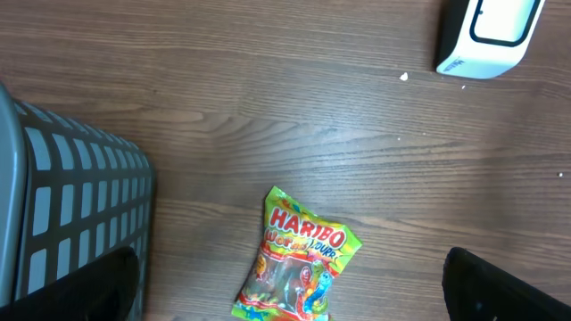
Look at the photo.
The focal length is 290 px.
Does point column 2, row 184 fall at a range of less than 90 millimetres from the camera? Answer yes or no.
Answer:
no
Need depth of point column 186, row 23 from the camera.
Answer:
about 402 millimetres
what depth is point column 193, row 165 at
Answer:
about 403 millimetres
